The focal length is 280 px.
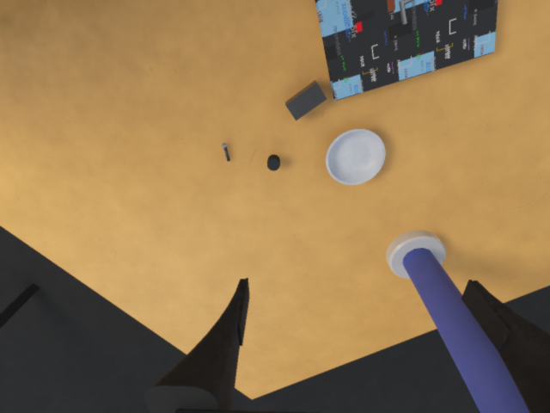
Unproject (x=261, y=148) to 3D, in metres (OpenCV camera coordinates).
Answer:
(-0.019, -0.081, 0.395)

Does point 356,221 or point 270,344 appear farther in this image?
point 270,344

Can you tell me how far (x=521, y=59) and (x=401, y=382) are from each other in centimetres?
234.9

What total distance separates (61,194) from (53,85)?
0.531 ft

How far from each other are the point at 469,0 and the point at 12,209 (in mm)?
675

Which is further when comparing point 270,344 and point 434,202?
point 270,344

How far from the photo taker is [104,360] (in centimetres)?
199.4

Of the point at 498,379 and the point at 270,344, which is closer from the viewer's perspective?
the point at 498,379

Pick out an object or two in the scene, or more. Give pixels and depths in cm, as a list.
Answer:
- bolt [225, 149]: 39.0 cm
- book [396, 48]: 31.7 cm
- cap [273, 163]: 38.7 cm
- block [305, 100]: 34.1 cm
- hex key [403, 10]: 29.6 cm
- bowl [355, 157]: 39.5 cm

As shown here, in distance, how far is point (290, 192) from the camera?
0.428 m

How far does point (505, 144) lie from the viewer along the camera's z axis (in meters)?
0.387

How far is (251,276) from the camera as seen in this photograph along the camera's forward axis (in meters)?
0.515

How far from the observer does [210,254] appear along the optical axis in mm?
491

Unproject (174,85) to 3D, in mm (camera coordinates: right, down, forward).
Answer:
(-125, -151, 356)

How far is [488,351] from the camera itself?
29.1 cm

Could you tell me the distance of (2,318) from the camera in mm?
1430

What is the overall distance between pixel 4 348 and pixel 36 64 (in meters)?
2.499

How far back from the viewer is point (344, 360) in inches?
25.09
